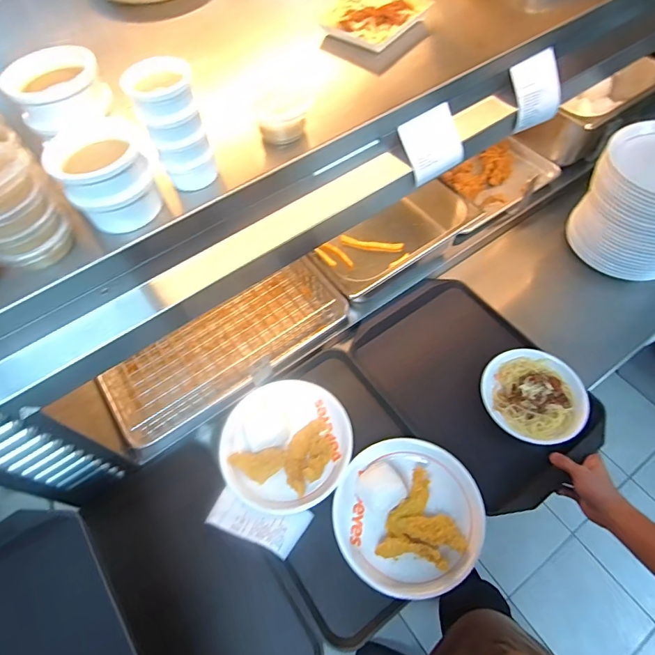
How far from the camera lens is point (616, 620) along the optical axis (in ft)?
4.09

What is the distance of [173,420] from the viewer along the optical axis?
2.396ft

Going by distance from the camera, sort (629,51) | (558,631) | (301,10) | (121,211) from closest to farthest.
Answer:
(121,211) → (301,10) → (629,51) → (558,631)

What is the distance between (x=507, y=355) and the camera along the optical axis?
0.78 metres

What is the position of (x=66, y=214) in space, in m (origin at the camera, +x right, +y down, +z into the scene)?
(-0.249, -0.108, 0.408)

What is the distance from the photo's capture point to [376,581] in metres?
0.61

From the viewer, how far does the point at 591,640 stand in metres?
1.22

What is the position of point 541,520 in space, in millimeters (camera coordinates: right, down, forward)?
(691, 621, 1378)

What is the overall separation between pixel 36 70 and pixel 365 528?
2.254 ft

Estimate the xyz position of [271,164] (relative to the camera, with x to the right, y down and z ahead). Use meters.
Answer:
(-0.066, -0.192, 0.502)

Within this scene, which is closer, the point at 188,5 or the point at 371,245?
the point at 188,5

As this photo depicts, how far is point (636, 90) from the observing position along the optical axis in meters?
0.98

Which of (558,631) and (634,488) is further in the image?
(634,488)

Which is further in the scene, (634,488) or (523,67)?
(634,488)

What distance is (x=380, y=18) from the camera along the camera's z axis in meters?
0.55

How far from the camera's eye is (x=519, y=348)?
2.571ft

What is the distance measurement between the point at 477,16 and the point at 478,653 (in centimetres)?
95.6

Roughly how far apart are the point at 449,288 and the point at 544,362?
226mm

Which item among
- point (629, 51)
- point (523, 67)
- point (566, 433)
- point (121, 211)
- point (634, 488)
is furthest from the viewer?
point (634, 488)

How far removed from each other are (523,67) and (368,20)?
8.35 inches

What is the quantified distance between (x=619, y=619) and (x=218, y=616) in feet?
4.14

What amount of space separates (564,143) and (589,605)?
1300 mm

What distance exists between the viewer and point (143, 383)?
2.518 feet
